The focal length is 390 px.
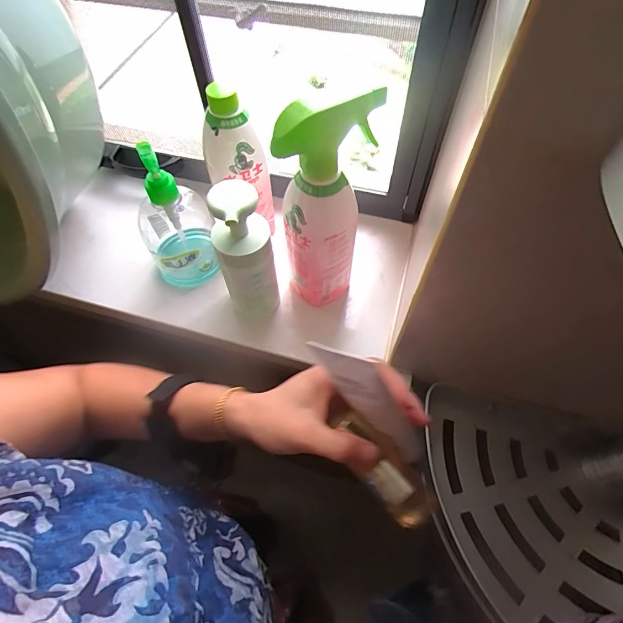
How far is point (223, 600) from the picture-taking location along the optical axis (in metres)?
0.306

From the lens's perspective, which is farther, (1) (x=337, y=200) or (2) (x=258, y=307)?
(2) (x=258, y=307)

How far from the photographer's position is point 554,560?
375mm

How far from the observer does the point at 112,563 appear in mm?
229

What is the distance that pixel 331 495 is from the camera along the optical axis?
123.4cm

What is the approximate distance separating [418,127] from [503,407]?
33.3 cm

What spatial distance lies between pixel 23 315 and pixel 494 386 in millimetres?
695

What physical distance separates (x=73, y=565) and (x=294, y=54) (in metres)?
1.014

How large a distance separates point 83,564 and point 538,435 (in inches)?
17.54

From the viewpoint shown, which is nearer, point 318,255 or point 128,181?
point 318,255

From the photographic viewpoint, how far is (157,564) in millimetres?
244

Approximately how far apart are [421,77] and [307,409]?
333 mm

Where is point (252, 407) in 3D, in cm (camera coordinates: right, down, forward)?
(-4.6, 7.4, 29.8)

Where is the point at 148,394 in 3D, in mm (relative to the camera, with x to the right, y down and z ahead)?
(-141, 72, 334)

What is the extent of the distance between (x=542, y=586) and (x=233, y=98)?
0.545 metres

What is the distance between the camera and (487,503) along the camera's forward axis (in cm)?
40.0

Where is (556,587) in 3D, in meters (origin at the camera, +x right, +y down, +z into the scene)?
(0.230, 0.260, 0.363)

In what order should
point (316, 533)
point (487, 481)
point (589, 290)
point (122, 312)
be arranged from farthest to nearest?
point (316, 533) > point (122, 312) > point (487, 481) > point (589, 290)

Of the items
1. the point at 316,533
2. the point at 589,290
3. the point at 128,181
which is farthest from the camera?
the point at 316,533

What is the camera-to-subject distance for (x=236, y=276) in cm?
38.9

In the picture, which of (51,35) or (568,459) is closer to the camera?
(568,459)

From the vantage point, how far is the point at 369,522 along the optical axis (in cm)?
117.8

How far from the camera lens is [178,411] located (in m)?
0.328
